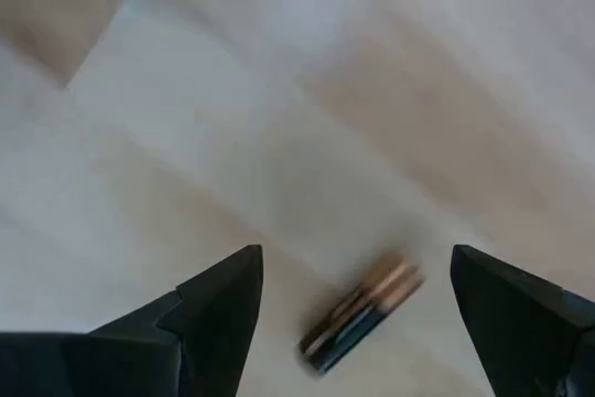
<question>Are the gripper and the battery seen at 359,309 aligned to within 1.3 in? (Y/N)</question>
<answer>Y.</answer>
